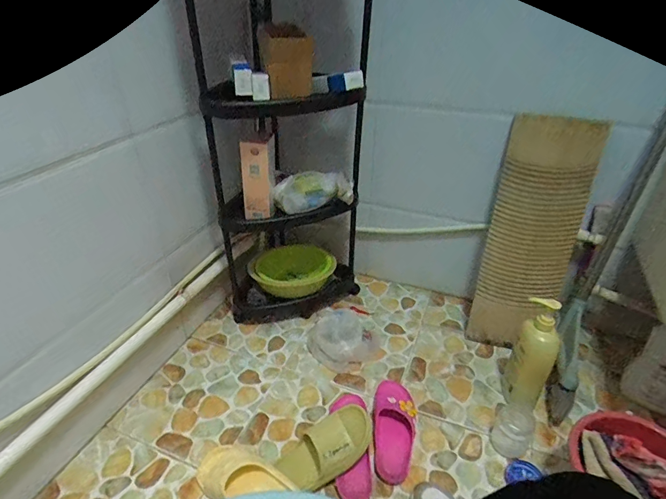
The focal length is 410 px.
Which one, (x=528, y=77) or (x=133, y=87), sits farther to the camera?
(x=133, y=87)

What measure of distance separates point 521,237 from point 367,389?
21.47 inches

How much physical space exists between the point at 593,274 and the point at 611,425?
0.43 m

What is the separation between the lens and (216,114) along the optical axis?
82.4 cm

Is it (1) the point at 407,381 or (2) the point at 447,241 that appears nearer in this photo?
(1) the point at 407,381

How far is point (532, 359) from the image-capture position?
865 mm

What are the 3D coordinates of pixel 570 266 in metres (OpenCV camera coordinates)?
(0.601, 0.043, 1.038)

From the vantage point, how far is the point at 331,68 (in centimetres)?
89.3

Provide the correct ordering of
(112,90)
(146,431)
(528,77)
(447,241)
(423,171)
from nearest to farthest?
(528,77) < (112,90) < (146,431) < (423,171) < (447,241)

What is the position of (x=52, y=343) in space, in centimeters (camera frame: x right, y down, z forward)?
(-59.6, 19.9, 87.3)

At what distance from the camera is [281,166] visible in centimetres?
118.4

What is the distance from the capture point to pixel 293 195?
100.9cm

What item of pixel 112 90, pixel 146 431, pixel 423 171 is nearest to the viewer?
pixel 112 90

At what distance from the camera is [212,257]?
1121 millimetres

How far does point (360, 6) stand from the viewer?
77.8cm

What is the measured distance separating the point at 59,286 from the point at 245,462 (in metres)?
0.53

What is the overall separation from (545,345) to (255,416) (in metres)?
0.65

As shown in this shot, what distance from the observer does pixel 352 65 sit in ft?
2.84

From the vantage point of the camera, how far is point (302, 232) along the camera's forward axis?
1241mm

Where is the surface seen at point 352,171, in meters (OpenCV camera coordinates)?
(0.050, -0.198, 1.044)

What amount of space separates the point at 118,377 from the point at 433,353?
0.80m

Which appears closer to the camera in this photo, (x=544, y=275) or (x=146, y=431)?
(x=146, y=431)

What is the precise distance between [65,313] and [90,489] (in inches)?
14.15
